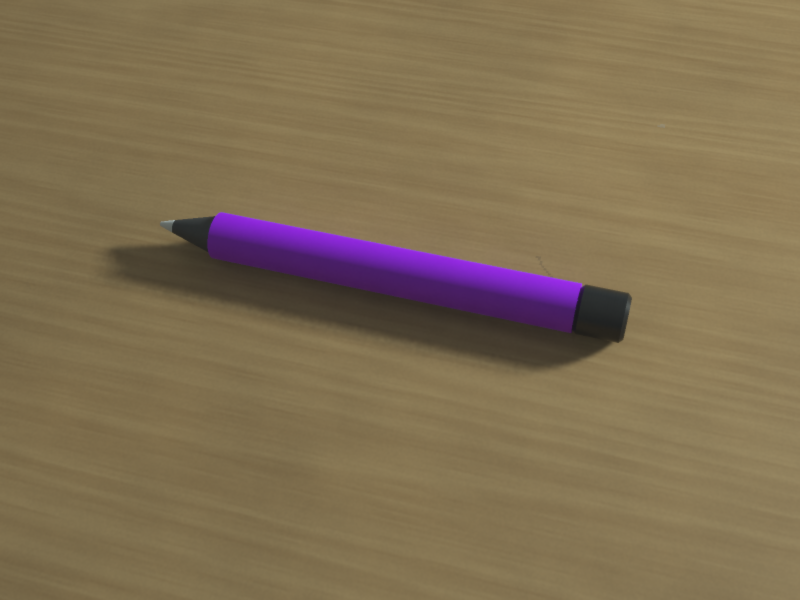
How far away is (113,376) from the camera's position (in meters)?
0.25

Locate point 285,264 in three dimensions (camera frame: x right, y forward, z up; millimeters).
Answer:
(-29, 260, 9)

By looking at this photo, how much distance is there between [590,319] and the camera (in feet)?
0.80

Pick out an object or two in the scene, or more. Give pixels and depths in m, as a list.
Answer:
- marker (411, 274): 0.252 m

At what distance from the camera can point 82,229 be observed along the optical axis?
0.926 feet

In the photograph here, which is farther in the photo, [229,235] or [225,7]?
[225,7]

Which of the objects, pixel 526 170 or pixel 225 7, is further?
pixel 225 7

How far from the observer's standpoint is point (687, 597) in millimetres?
212

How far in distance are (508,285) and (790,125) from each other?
0.347 ft

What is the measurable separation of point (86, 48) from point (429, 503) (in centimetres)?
19.4

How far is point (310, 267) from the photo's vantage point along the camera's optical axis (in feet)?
0.85

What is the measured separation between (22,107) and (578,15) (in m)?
0.18

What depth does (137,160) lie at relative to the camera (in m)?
0.30

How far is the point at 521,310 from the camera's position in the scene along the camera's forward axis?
247 millimetres

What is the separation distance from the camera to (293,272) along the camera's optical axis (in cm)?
26.2

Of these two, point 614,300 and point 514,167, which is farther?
point 514,167

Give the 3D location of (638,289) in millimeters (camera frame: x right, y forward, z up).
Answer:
(61, 259, 3)
